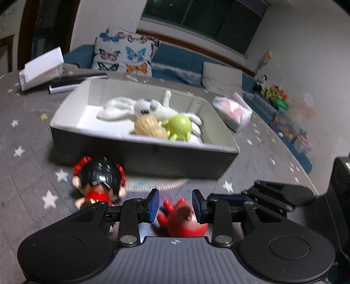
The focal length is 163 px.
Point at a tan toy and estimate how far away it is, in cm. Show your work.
Position in the image: (149, 127)
Endpoints: (134, 123), (163, 128)
Span in pixels = sqrt((163 - 134)**2 + (128 - 123)**2) = 29 px
Actual span ~ 5.3 cm
Depth = focal length * actual span / span in pixels = 163 * 5.3 / 29 = 29.8 cm
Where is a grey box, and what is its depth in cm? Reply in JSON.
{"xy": [142, 153], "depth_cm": 20.8}
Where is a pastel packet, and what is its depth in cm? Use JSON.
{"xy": [234, 114], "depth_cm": 45.0}
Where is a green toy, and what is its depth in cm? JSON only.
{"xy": [179, 127], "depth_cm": 29.9}
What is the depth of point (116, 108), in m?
0.30
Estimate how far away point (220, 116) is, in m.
0.48
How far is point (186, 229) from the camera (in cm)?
15.6
